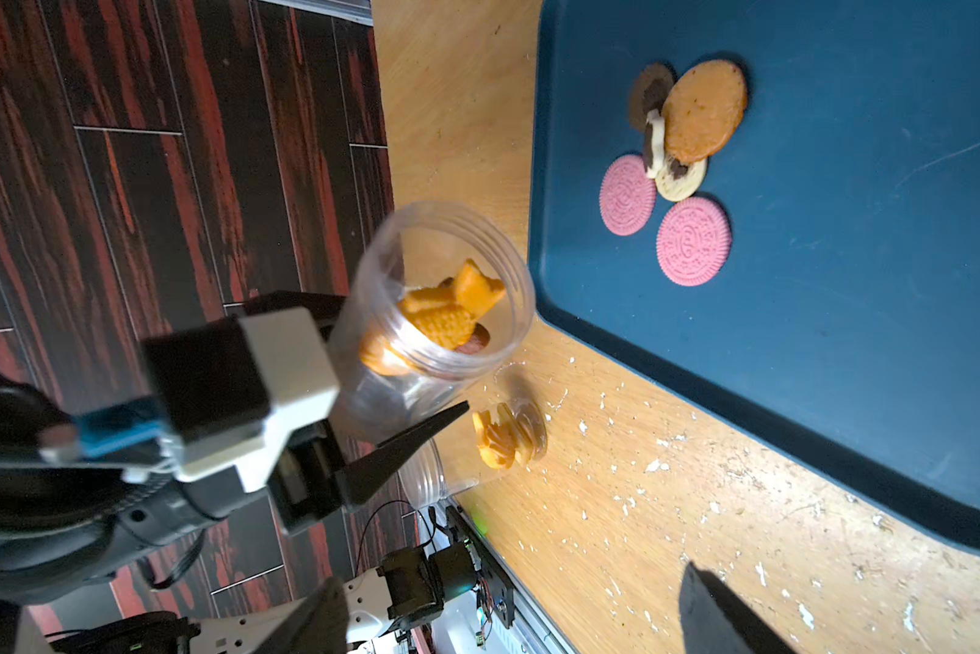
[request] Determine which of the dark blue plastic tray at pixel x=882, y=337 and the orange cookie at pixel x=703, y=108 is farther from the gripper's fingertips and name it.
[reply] the orange cookie
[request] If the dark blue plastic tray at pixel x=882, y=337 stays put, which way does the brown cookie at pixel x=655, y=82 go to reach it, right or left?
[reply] right
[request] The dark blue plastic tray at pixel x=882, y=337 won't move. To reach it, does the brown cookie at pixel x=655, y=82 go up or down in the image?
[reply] down
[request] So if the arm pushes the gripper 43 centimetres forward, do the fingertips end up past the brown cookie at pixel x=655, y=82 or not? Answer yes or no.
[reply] yes
